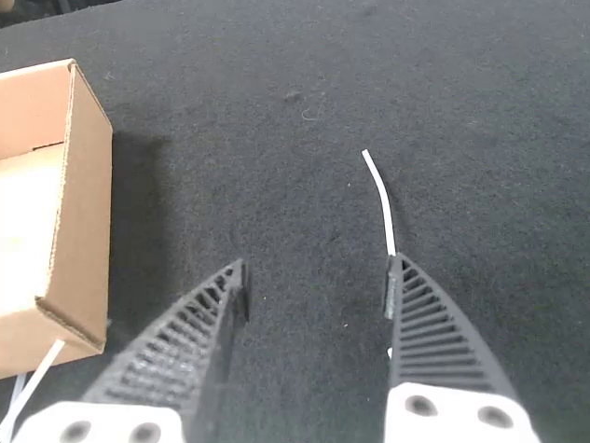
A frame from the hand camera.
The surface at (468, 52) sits 11 inches from the camera.
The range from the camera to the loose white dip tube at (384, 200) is 9 inches.
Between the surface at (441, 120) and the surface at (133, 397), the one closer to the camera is the surface at (133, 397).
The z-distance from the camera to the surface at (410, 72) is 11 inches.
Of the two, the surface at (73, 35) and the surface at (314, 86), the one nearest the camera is the surface at (314, 86).
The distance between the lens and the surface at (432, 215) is 9 inches.
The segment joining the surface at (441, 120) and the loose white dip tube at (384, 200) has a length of 3 inches.
